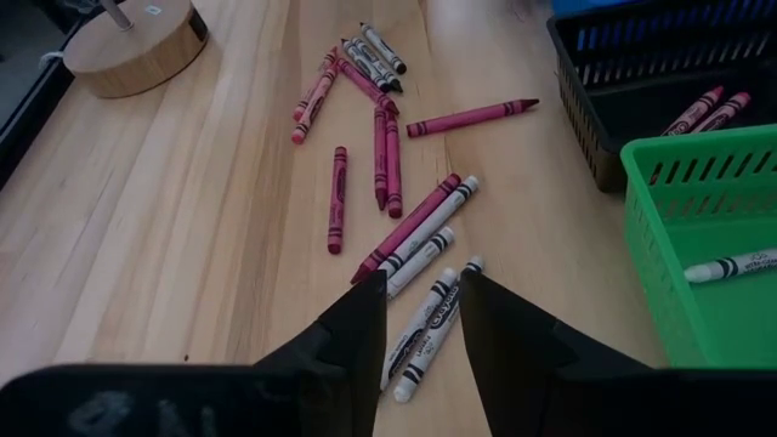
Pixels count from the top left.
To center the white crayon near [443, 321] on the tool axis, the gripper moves 0.016 m right and 0.058 m down.
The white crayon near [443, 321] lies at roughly 0.195 m from the camera.
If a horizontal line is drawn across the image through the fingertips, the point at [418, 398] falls below it.
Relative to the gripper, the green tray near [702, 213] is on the right.
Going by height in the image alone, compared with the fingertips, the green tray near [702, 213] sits higher.
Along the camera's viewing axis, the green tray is 0.196 m out.
